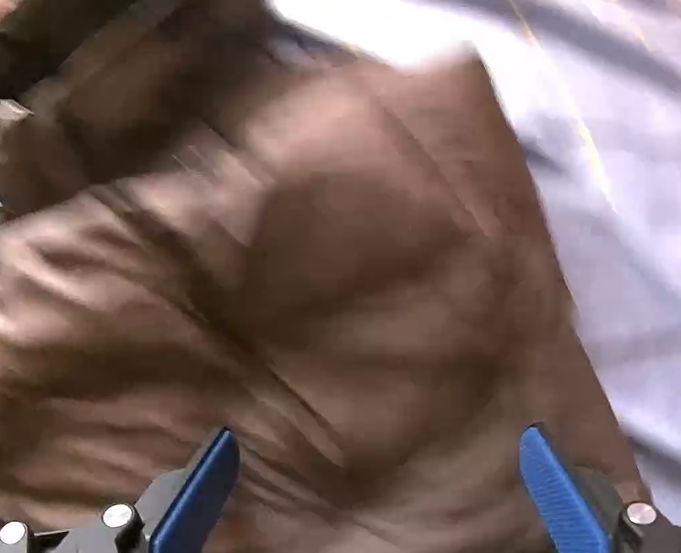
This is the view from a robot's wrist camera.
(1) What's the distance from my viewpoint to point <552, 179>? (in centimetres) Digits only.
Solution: 19.7
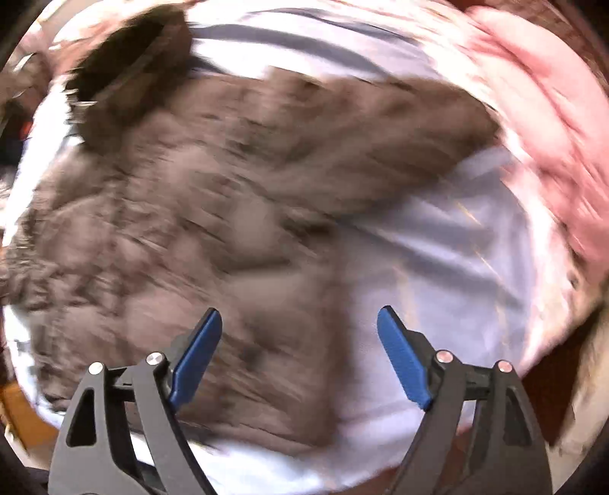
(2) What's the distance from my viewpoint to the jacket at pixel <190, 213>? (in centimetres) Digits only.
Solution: 22.8
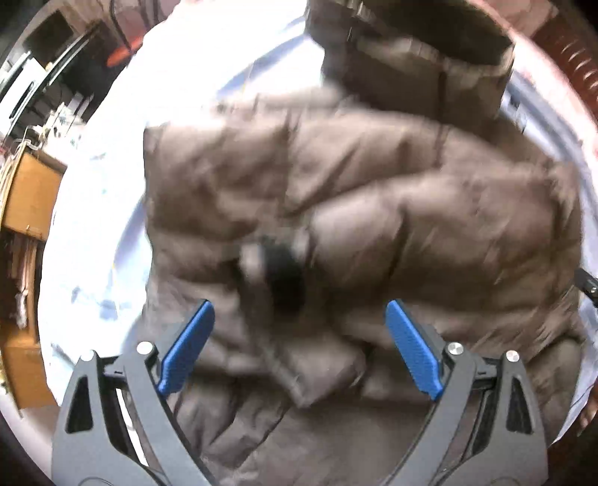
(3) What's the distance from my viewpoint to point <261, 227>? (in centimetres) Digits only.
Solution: 16.5
